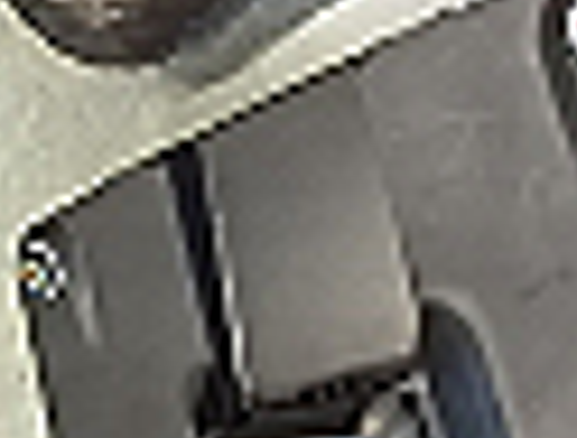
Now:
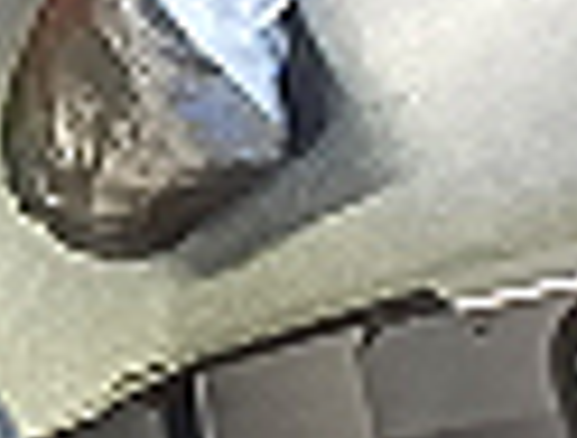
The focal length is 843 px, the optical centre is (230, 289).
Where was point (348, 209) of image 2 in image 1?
[338, 4]
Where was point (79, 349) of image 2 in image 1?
[73, 177]
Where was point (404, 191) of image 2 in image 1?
out of view
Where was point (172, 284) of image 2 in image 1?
[164, 102]
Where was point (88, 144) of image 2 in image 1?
out of view
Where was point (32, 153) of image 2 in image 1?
out of view
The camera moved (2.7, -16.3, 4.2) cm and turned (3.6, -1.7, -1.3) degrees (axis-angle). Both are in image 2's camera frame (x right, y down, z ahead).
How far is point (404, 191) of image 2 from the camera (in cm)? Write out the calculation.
In image 1: out of view, so can't triangulate
Estimated depth ≈ 81.8 cm
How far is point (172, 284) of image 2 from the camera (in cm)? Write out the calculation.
In image 1: (164, 102)
Lens distortion: small
Without the rotation = (164, 102) rotated by (-3.6, 1.7, 1.3) degrees = (193, 156)
Disparity in y = 156 − 284 = -128 px
Pixels from centre = 156 − 289 = -133 px
Depth = (focal length × move down − pixels from centre × move ahead) / disparity = (843 × (-16.3) − (-133) × 4.2) / (-128) = (-13740.9 − (-558.6)) / (-128) = -13182.3 / (-128) = 103.0 cm
